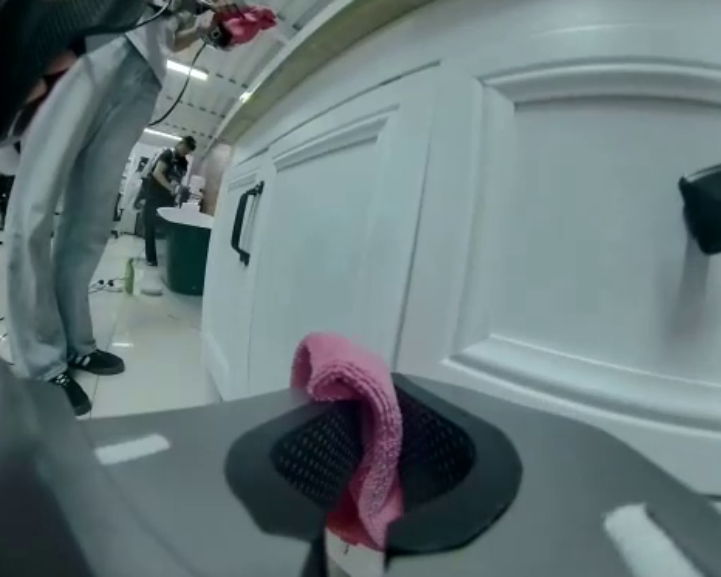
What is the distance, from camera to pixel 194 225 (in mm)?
1545

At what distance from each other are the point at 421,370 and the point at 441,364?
0.50 inches

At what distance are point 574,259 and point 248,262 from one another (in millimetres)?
363

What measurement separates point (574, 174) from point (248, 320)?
37.2cm

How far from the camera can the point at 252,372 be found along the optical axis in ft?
1.032

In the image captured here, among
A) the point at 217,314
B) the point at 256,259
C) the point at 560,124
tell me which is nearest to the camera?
the point at 560,124

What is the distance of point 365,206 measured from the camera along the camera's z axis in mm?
164

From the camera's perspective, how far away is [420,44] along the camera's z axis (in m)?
0.123

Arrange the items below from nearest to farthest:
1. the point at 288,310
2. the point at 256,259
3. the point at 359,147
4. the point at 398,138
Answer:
the point at 398,138
the point at 359,147
the point at 288,310
the point at 256,259

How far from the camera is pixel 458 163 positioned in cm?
10.7

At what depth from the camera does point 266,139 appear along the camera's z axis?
33.1 cm

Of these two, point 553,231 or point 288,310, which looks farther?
point 288,310

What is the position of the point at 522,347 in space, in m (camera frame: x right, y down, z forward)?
(0.072, 0.028, 0.091)

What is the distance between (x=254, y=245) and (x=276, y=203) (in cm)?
7.4

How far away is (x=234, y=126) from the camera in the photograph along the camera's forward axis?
0.426 m

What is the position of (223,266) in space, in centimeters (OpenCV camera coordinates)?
(-28.3, -3.9, 44.9)

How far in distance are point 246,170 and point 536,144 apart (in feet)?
1.523

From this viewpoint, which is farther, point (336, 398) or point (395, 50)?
point (395, 50)

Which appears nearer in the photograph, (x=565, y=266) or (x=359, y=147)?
(x=565, y=266)

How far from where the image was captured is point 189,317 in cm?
126.7

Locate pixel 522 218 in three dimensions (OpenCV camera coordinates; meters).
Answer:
(0.074, -0.031, 0.090)

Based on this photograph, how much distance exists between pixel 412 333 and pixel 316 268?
11.1cm

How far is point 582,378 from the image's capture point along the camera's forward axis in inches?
2.76
